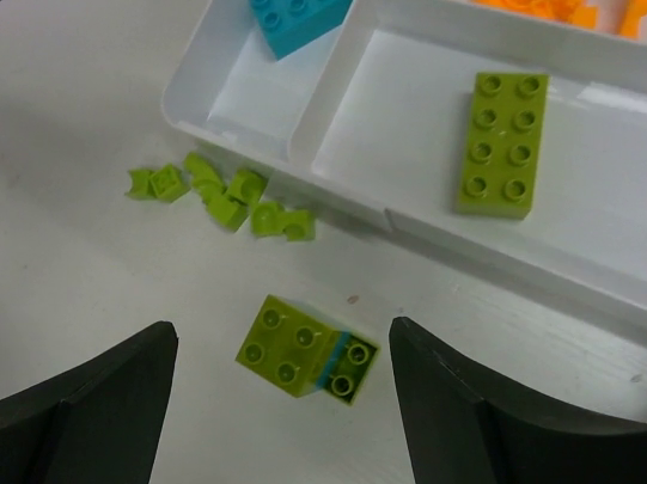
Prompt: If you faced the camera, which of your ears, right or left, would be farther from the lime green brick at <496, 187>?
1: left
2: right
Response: 2

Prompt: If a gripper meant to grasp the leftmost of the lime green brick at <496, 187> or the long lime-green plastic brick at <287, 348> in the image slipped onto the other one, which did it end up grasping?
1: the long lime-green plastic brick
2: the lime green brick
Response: 2

